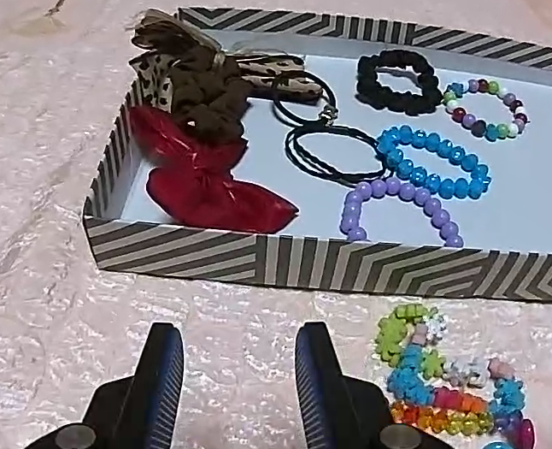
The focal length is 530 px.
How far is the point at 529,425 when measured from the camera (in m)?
0.194

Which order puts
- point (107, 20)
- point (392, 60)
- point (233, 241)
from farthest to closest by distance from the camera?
point (107, 20) > point (392, 60) > point (233, 241)

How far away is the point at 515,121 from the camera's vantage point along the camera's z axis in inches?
13.51

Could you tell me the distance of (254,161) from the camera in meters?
0.305

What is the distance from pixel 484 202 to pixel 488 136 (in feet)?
0.214

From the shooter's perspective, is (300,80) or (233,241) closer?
(233,241)

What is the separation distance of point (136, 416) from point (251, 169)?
0.223m

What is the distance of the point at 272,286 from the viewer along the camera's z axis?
246 millimetres

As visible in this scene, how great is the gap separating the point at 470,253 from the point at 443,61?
0.748 feet

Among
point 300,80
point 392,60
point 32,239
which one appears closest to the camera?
point 32,239

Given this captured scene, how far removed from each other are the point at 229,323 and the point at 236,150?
4.29 inches

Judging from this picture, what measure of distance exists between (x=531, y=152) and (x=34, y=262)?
317mm

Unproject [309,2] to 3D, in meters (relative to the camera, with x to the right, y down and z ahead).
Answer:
(0.035, -0.217, 0.484)

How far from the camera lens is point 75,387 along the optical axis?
20.2 centimetres

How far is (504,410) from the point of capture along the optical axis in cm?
20.1

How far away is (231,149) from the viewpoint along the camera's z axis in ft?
0.964

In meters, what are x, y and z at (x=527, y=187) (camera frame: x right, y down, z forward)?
(0.159, -0.022, 0.304)

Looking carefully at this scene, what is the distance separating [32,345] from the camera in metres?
0.212

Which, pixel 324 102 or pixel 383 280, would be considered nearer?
pixel 383 280

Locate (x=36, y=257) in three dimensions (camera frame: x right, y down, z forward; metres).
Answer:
(-0.121, 0.018, 0.247)

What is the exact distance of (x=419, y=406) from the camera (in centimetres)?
20.1

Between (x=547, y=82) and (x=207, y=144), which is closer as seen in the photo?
(x=207, y=144)

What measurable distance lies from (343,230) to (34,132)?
212 mm
